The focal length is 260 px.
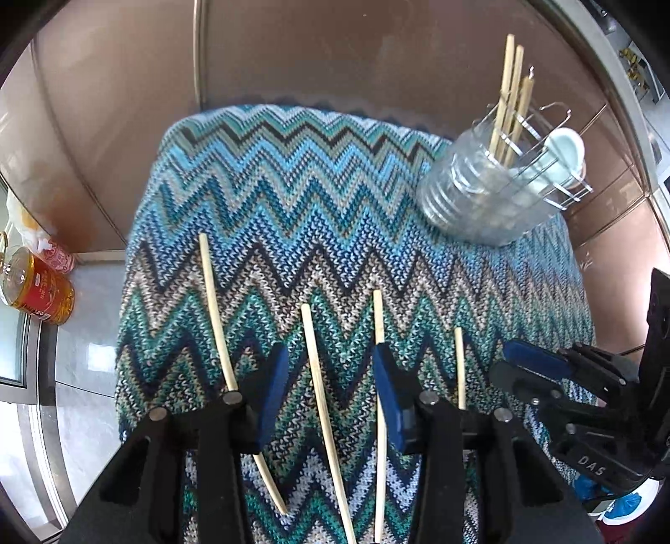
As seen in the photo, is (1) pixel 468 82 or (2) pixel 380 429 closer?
(2) pixel 380 429

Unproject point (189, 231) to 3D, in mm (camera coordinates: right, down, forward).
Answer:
(-100, -35, 158)

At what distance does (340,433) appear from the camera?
14.3cm

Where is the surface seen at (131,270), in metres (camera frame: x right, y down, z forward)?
(-0.135, -0.007, 0.135)

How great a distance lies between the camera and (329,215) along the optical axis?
0.198 meters

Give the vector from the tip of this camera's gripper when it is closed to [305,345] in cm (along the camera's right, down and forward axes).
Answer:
(-1.7, 0.5, 2.9)

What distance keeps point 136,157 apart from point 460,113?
46.7 centimetres

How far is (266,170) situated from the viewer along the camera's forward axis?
201mm

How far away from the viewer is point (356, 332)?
0.170 m

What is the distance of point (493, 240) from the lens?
0.227 m

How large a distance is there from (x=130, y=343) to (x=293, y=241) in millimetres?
134

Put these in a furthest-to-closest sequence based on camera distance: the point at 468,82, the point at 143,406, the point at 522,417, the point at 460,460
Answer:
the point at 468,82 > the point at 522,417 > the point at 143,406 > the point at 460,460

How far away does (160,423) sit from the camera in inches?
2.31

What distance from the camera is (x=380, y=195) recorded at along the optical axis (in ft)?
0.725

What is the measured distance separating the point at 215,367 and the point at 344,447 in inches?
3.77

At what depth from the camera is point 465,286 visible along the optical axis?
0.208m

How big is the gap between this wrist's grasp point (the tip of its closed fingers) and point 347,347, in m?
0.037

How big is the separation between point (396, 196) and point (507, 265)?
0.148 m

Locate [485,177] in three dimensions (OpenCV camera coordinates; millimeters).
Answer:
(112, -76, 153)

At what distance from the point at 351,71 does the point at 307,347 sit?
0.926 ft

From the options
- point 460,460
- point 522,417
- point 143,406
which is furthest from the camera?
point 522,417

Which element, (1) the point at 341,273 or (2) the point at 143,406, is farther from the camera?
(1) the point at 341,273

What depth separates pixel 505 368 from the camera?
126 millimetres

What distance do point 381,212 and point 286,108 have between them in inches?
6.66

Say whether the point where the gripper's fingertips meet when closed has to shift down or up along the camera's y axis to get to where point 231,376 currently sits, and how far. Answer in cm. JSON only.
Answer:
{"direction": "down", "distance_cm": 2.1}

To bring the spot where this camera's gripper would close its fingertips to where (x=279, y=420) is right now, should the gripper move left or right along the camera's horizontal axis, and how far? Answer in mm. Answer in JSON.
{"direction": "left", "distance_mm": 32}

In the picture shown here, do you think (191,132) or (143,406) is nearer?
(143,406)
